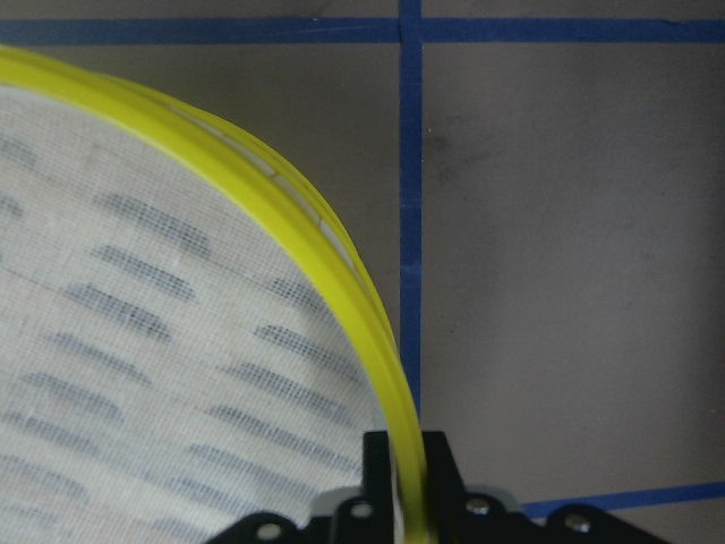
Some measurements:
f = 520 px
1. Quick one: the surface at (120, 322) nearer the lens than the surface at (594, 351)? (yes/no)
yes
2. Quick one: the surface at (147, 50) nearer the lens than the surface at (33, 219)? (yes/no)
no
3. Quick one: the surface at (210, 219) nearer the lens than the surface at (204, 75)? (yes/no)
yes
4. what depth is the surface at (111, 350) at
Report lengths in m. No need to be exact.
~0.16 m
